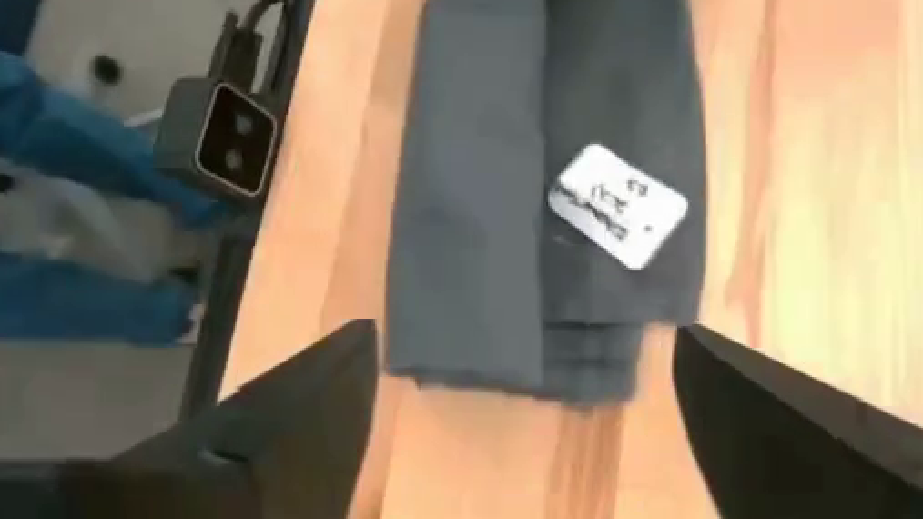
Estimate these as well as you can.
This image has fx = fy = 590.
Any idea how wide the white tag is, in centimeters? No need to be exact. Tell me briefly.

Width-wise, the white tag comes in at 3 centimeters.

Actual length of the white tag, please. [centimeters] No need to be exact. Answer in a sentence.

The span of the white tag along its longest direction is 5 centimeters.

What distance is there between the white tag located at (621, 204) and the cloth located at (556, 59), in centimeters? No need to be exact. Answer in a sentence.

The Euclidean distance from the white tag located at (621, 204) to the cloth located at (556, 59) measures 8 centimeters.

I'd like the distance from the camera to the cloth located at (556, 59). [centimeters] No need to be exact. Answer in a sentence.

Seen from the camera, the cloth located at (556, 59) lies at a depth of 27 centimeters.

